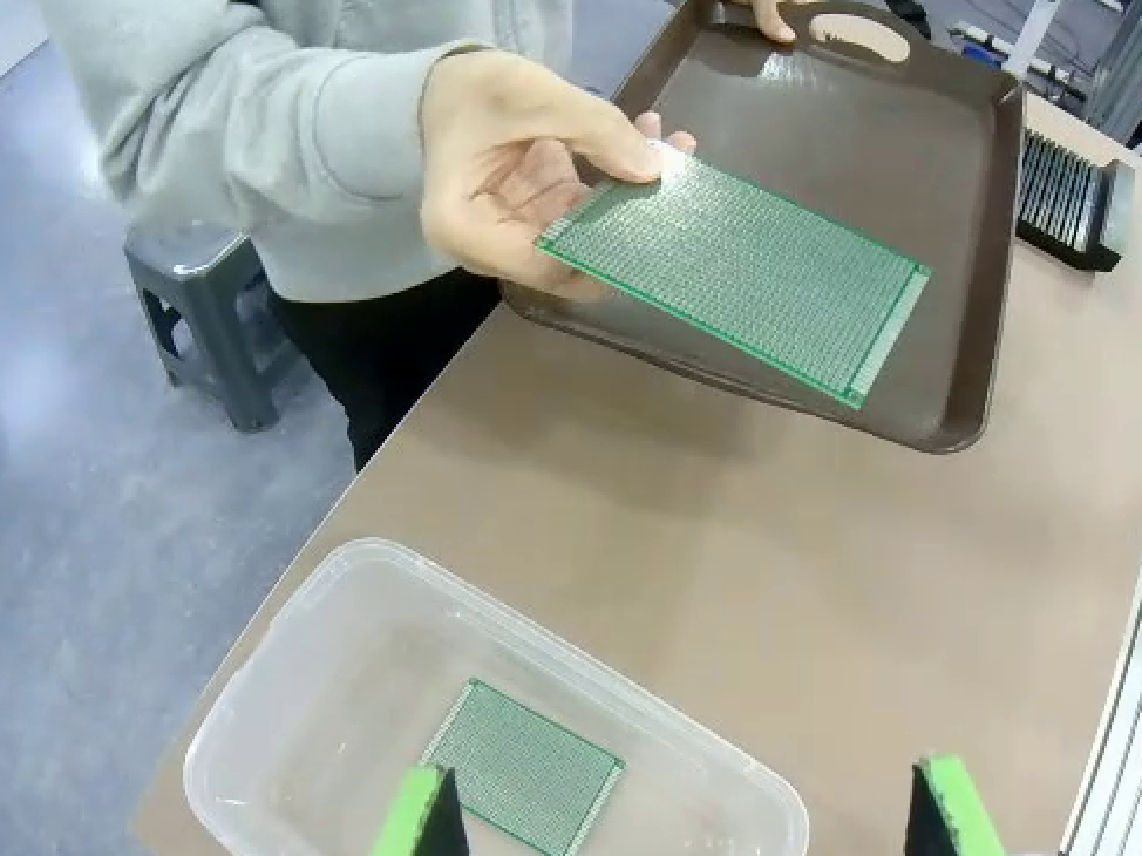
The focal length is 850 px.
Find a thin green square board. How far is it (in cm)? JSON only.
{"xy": [535, 779], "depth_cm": 52.7}
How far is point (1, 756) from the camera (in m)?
1.174
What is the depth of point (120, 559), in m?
1.385
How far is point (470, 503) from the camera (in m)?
0.606
